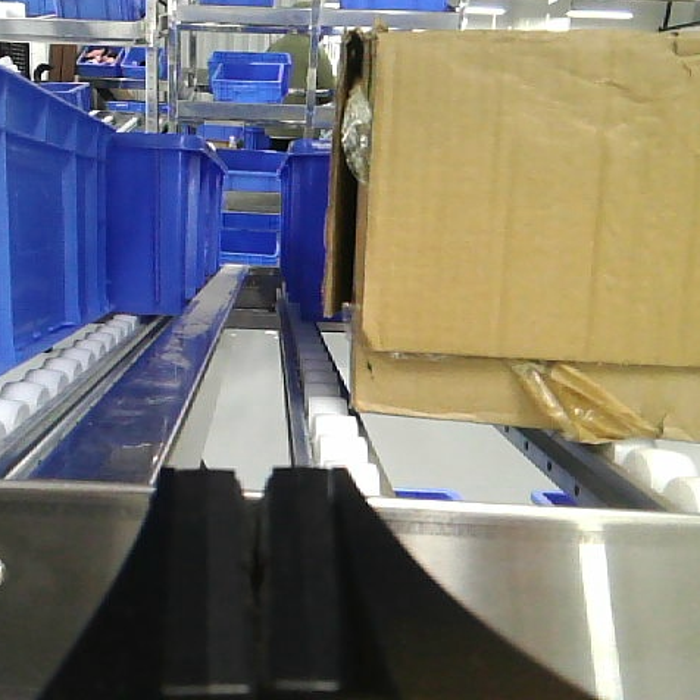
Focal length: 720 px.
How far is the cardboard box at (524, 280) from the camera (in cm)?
34.0
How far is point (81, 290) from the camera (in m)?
0.567
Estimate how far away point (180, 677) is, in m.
0.071
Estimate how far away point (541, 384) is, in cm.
34.8
